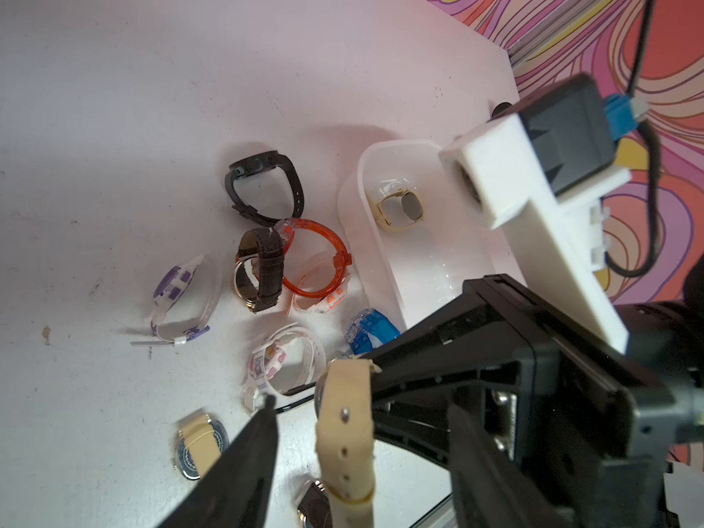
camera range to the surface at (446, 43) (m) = 0.540
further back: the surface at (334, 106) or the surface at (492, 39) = surface at (492, 39)
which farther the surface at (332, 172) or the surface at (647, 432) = surface at (332, 172)
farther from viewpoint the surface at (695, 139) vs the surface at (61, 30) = surface at (695, 139)
